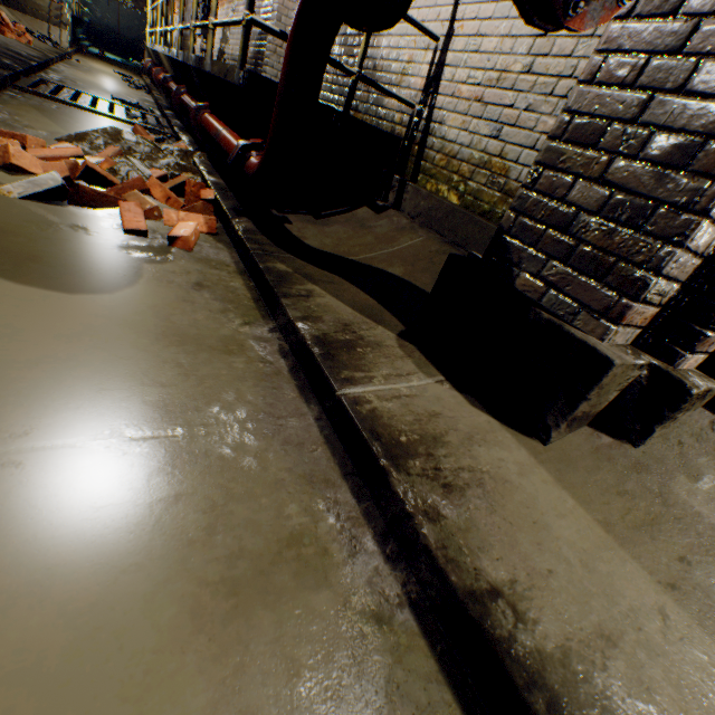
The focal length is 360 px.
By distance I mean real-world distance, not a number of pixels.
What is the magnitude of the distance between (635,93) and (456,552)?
5.08 ft

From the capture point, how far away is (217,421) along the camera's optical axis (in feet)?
3.74

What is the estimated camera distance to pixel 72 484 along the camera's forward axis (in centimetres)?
84

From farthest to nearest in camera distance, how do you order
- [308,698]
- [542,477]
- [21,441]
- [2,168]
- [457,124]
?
[457,124]
[2,168]
[542,477]
[21,441]
[308,698]

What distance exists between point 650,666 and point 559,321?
3.19 ft

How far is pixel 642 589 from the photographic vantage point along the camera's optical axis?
95cm

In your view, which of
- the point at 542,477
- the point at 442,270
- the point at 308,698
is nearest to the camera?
the point at 308,698

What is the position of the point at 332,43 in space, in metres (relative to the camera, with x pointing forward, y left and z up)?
(1.83, 0.13, 1.61)

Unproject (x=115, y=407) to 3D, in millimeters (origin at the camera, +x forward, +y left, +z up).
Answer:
(1054, 713, -147)

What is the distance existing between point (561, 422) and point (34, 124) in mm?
4629

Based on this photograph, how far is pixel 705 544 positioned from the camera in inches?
42.4

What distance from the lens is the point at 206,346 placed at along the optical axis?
1432 mm

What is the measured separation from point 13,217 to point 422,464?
7.28 feet

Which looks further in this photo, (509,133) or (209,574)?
(509,133)

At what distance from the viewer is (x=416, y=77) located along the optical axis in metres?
3.06

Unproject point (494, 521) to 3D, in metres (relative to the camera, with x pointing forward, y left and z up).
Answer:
(1.01, -0.39, -0.46)

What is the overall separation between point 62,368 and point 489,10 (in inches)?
130

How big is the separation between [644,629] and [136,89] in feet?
38.3

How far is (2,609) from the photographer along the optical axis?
631 millimetres

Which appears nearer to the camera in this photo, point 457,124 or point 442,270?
point 442,270

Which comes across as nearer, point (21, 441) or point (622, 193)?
point (21, 441)

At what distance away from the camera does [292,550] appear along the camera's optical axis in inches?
35.1

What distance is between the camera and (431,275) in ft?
7.47
